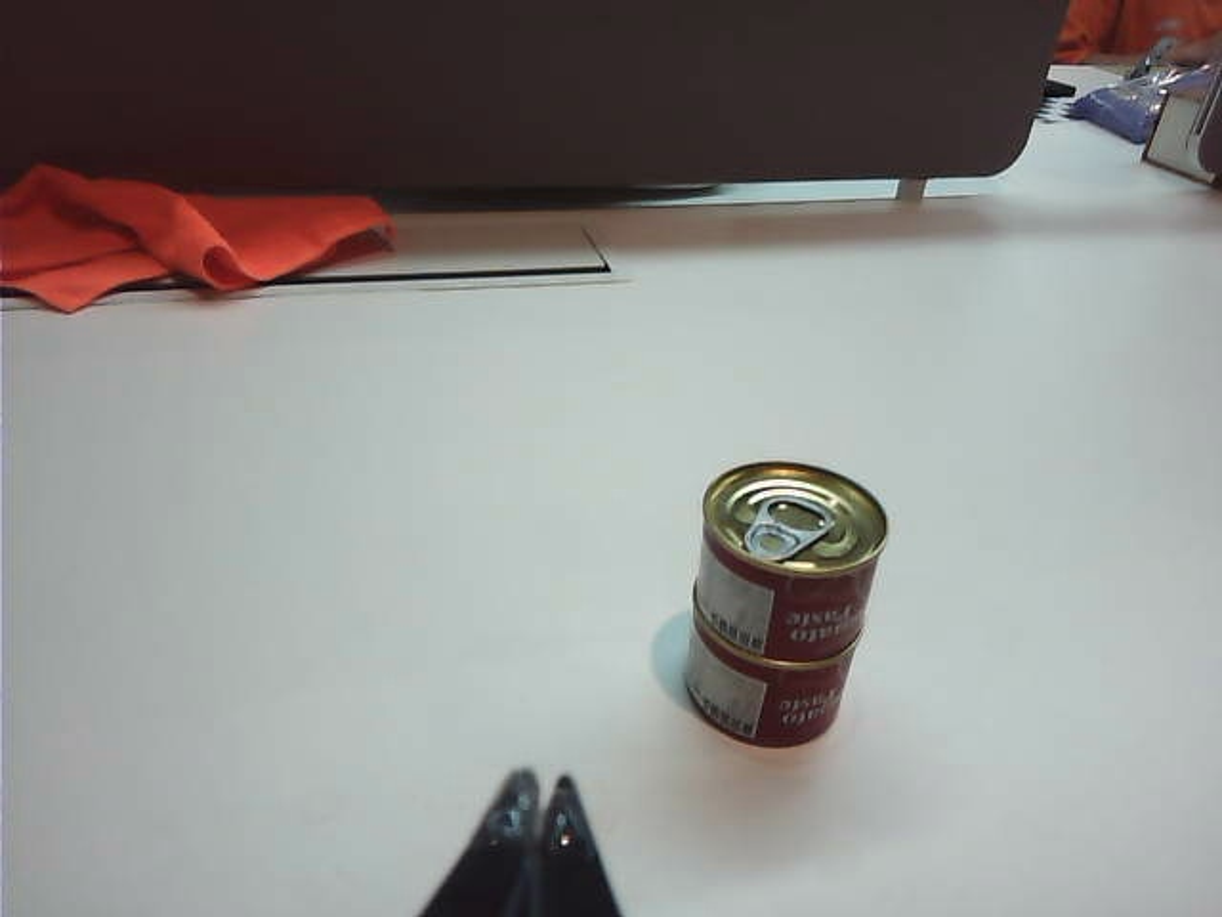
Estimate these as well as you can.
Operator: Quick one: depth of the can located at (795, 533)?
Robot: Around 24.8 centimeters.
Operator: Planning a pinch grasp on the can located at (795, 533): how wide is it?
Robot: Around 4.8 centimeters.
